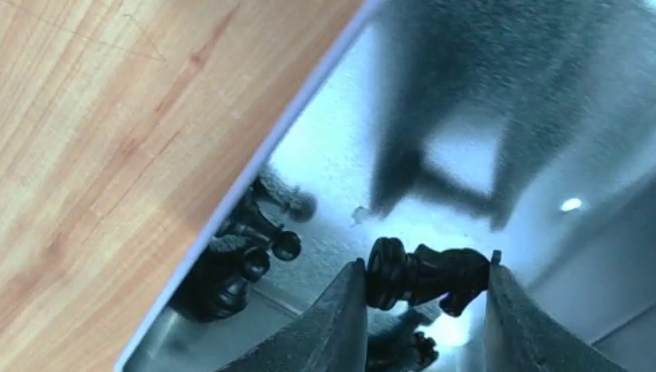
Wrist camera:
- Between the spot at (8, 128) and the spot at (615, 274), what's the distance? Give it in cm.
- Around 17.2 centimetres.
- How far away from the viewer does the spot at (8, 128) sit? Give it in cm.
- Around 17.5 centimetres.
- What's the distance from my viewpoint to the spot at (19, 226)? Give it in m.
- Around 0.199 metres.
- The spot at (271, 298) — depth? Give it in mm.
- Around 186 millimetres.
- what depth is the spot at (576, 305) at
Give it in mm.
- Around 163 millimetres.
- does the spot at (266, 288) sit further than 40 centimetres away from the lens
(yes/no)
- No.
